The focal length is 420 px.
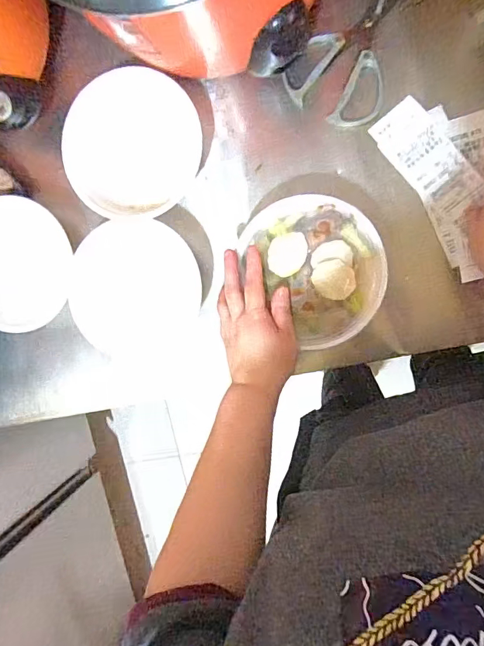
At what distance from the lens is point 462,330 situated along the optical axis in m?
0.469

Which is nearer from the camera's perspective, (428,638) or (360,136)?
(428,638)

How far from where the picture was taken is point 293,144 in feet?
1.592

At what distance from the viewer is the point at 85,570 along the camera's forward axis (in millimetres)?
1070

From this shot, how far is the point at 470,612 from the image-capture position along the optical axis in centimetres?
18.0

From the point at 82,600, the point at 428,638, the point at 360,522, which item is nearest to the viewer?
the point at 428,638

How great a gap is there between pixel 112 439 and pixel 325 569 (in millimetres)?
1222

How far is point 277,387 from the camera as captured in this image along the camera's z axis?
43.2 centimetres

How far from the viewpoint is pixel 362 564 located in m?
0.219

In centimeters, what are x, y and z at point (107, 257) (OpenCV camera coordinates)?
(-15.8, -7.7, 49.2)

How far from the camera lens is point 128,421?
1.358m

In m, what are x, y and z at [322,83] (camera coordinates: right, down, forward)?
(0.090, -0.266, 0.466)

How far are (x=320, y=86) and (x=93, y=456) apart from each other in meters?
1.131

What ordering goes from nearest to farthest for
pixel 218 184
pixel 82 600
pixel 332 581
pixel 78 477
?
pixel 332 581 < pixel 218 184 < pixel 82 600 < pixel 78 477

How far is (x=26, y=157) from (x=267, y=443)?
46.3cm

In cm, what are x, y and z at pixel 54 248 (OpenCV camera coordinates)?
(-22.3, -8.9, 49.8)

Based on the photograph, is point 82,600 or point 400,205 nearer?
point 400,205

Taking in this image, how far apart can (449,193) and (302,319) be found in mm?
209

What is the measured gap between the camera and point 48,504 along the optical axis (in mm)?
1027

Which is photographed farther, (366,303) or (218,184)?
(218,184)

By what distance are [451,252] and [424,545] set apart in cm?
34.0

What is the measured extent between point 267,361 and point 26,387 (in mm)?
372

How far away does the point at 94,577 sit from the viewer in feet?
3.588
